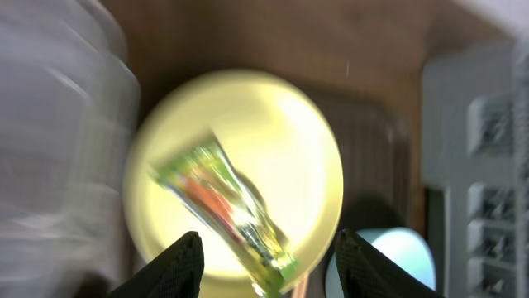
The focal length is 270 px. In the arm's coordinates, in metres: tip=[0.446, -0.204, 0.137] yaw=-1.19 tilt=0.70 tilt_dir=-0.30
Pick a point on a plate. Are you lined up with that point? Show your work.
Plate: pixel (267, 123)
Where the gripper would land, going straight down: (187, 202)
Offset right in the picture ≈ 0.072 m
Offset up in the picture ≈ 0.068 m
Picture right, in the arm's axes = (cos(yaw), sin(yaw)) = (cos(-1.19), sin(-1.19)) = (0.372, -0.928)
Picture up, in the arm's axes = (-sin(yaw), cos(yaw)) = (0.928, 0.372)
Move = offset right × picture right + offset up × picture up = 0.072 × (0.372, -0.928) + 0.068 × (0.928, 0.372) = (0.090, -0.042) m
Goal = tip + move = (0.446, -0.204) + (0.090, -0.042) = (0.536, -0.246) m
Length of the move = √(0.090² + (-0.042)²) = 0.099 m
Lined up (within 0.02 m)? 0.099 ≥ 0.02, so no
